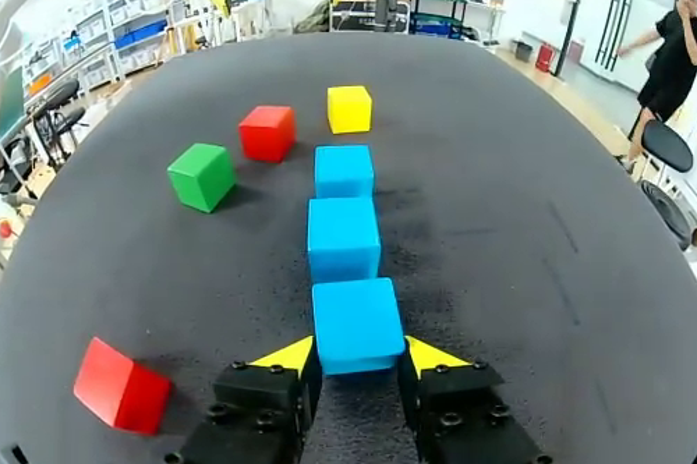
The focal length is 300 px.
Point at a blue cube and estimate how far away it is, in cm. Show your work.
Pixel: (356, 322)
Endpoints: (314, 331), (401, 321)
Apparent size = √((401 - 314)² + (331 - 321)²) = 88 px
Actual size ≈ 2.9 cm
Distance from the camera = focal length · actual size / apparent size = 300 · 2.9 / 88 = 9.9 cm
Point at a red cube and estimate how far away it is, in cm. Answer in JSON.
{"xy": [265, 134], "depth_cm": 18.3}
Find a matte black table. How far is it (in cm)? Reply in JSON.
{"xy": [542, 258], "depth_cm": 15.4}
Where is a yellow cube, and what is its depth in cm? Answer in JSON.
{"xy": [347, 107], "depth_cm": 21.2}
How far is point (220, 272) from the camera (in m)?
0.137
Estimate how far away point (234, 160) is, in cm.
19.7
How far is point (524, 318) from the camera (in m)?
0.129
